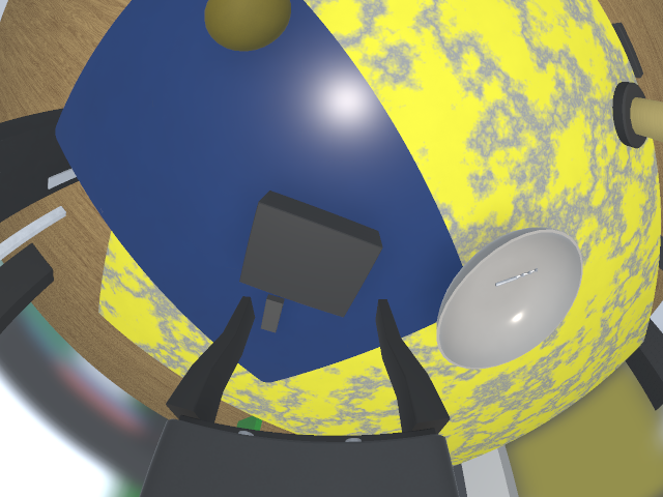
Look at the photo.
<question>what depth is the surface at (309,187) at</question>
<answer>Roughly 23.3 cm</answer>
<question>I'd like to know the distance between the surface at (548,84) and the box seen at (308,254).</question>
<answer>Roughly 30.4 cm</answer>
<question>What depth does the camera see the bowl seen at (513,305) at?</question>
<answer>Roughly 28.3 cm</answer>
